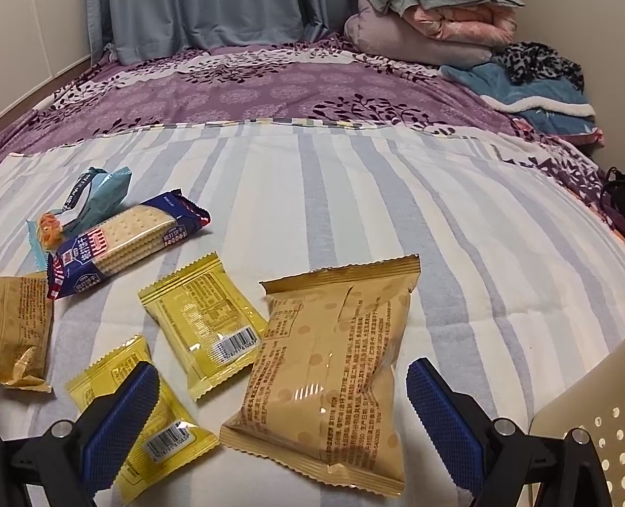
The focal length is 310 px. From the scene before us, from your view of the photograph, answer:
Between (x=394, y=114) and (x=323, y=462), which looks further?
(x=394, y=114)

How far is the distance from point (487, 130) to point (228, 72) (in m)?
0.714

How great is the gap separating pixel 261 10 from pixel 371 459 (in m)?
1.425

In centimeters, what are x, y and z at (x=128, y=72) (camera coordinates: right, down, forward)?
(-68.2, -72.3, 90.1)

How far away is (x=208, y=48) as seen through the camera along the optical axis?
1.062 metres

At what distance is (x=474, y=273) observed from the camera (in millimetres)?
190

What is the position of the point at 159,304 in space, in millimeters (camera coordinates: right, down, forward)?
(-82, 27, 152)

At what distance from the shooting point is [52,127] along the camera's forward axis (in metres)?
0.596

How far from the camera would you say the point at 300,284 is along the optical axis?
15.8 cm

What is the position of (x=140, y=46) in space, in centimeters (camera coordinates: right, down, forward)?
(-71.0, -92.0, 97.6)

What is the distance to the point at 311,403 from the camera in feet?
0.319

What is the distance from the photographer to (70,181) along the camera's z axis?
291mm

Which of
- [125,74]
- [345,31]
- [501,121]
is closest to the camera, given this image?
[501,121]

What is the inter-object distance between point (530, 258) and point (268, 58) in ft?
3.331

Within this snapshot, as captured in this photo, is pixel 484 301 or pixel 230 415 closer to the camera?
pixel 230 415

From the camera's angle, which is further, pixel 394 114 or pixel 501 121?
pixel 501 121

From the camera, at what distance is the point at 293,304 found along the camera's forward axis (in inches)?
5.51

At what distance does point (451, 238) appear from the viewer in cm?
21.7

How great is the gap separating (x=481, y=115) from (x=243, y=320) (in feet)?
2.734

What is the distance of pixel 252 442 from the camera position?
11.3cm

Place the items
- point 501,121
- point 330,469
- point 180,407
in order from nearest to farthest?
point 330,469 < point 180,407 < point 501,121

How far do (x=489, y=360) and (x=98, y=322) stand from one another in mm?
229

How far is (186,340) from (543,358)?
0.204 m
